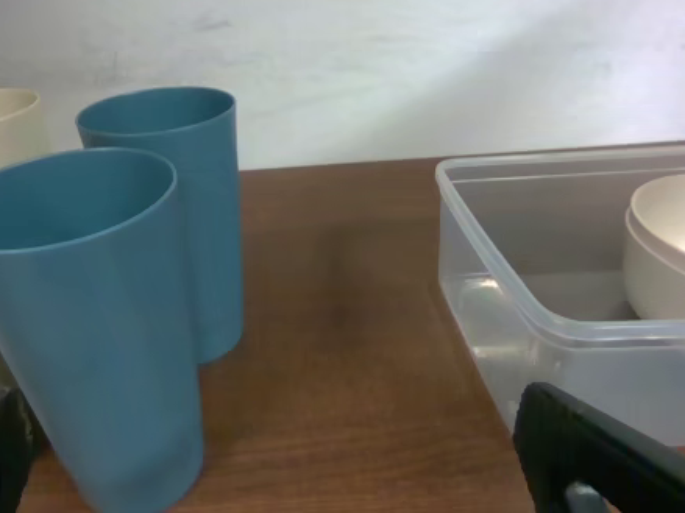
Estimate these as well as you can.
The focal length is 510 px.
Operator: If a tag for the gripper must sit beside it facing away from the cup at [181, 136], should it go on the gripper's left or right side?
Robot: right
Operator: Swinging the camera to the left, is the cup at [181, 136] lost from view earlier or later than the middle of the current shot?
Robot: later
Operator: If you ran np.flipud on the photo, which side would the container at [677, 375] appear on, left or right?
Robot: right
